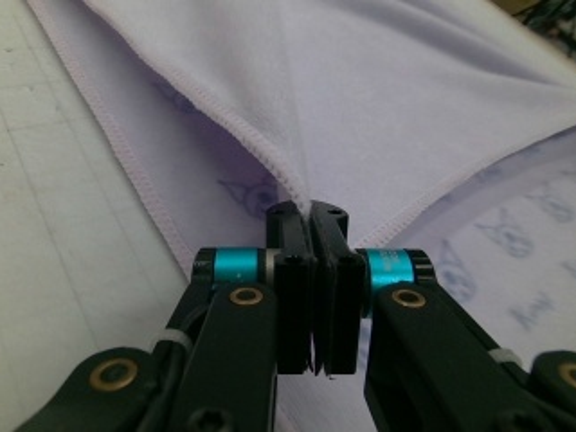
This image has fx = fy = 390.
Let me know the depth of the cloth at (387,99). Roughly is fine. About 0.23 metres.
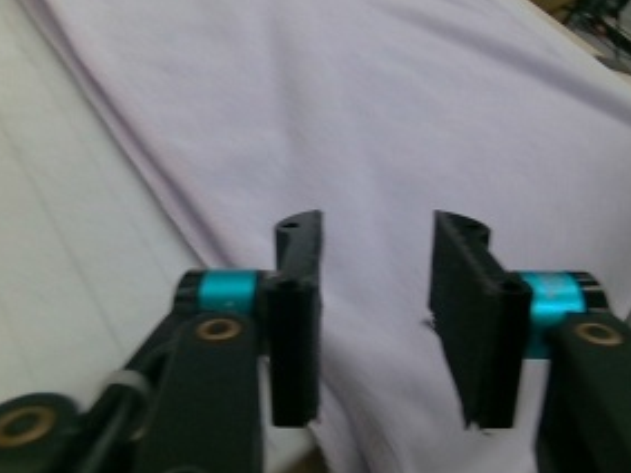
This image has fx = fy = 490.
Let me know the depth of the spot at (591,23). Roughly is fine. About 2.67 metres.
